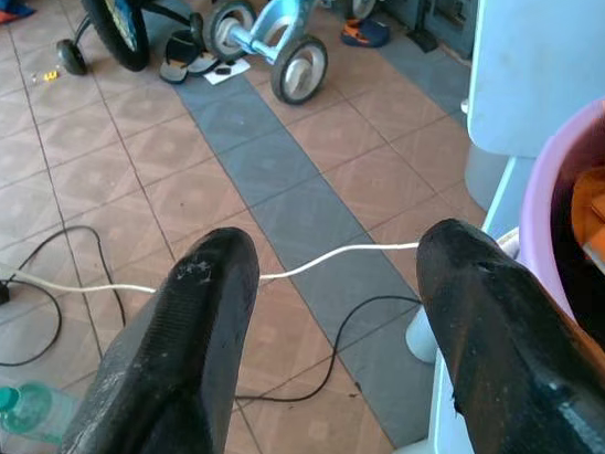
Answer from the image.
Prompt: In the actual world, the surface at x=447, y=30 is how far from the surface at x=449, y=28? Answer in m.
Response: 0.010

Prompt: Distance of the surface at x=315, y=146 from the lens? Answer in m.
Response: 1.075

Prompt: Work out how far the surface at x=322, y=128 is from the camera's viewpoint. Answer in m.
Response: 1.103

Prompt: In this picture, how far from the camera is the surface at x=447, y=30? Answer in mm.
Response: 1187

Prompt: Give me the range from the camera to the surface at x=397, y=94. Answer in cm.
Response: 115.1

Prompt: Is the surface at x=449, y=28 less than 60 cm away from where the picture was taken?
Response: no

